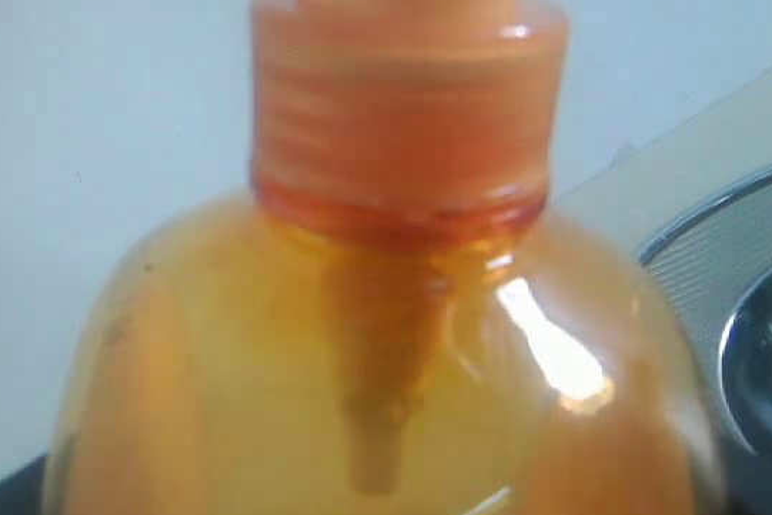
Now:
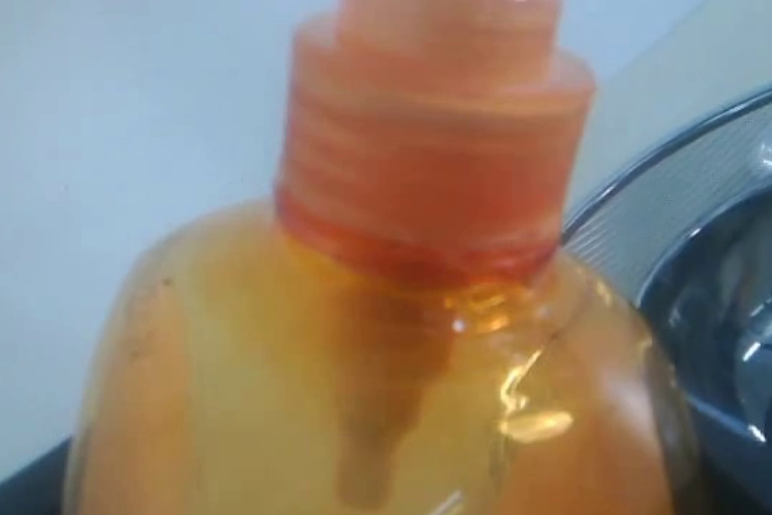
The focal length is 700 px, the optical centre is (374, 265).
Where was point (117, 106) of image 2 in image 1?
[230, 71]
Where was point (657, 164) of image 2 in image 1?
[755, 192]
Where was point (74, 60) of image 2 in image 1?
[198, 23]
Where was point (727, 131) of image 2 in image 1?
out of view
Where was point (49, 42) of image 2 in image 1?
[178, 3]
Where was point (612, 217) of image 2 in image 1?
[703, 237]
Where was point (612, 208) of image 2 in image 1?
[704, 229]
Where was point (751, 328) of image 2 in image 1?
out of view
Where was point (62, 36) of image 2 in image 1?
out of view
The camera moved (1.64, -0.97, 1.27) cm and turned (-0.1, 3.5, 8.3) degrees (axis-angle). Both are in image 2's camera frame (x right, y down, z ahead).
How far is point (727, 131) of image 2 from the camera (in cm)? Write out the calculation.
Same point in image 1: out of view, so can't triangulate
Depth ≈ 26.0 cm
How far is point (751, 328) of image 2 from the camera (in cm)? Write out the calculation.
Same point in image 1: out of view, so can't triangulate
Depth ≈ 21.5 cm
